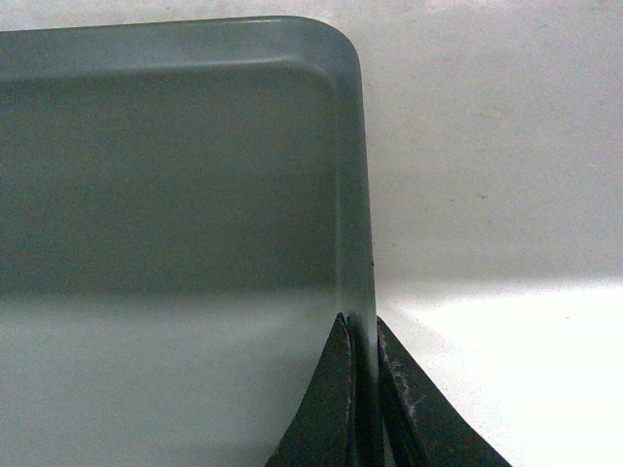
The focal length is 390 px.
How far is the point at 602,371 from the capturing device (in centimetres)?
10.6

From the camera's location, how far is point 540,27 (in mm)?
193

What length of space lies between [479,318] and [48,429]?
4.73 inches

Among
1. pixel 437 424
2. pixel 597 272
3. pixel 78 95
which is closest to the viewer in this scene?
pixel 437 424

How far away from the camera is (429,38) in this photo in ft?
0.637

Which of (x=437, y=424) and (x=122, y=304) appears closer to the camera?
(x=437, y=424)

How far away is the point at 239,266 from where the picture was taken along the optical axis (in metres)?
0.120

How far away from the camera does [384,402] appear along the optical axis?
0.075m

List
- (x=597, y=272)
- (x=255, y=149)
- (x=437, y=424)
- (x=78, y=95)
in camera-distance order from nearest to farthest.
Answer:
(x=437, y=424)
(x=597, y=272)
(x=255, y=149)
(x=78, y=95)

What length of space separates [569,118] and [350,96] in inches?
3.61

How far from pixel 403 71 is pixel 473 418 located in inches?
5.89

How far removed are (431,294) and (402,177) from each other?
0.160 feet

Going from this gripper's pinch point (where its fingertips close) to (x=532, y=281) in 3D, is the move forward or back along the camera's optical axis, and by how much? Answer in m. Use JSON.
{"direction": "forward", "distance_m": 0.022}

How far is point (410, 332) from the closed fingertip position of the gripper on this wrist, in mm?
23

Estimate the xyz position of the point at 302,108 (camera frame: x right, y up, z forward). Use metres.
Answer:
(-0.007, 0.055, 0.163)

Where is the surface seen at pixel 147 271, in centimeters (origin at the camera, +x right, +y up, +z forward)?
(-5.3, -1.0, 12.1)

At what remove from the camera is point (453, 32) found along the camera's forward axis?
19.6 cm

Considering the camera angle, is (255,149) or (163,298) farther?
(255,149)

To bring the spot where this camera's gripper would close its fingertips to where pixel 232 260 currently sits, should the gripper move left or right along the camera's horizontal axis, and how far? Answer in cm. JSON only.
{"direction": "left", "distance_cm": 3.6}

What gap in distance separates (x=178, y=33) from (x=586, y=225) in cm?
17.6

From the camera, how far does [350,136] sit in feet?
0.473

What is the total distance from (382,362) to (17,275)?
0.118 metres

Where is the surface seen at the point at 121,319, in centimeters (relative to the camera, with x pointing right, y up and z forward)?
(-5.7, -2.4, 11.3)

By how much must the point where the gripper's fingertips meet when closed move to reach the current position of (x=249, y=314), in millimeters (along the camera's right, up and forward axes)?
(-29, 1, 10)

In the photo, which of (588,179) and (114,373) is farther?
(588,179)

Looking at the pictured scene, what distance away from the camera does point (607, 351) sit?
10.9cm

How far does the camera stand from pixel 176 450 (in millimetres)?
92
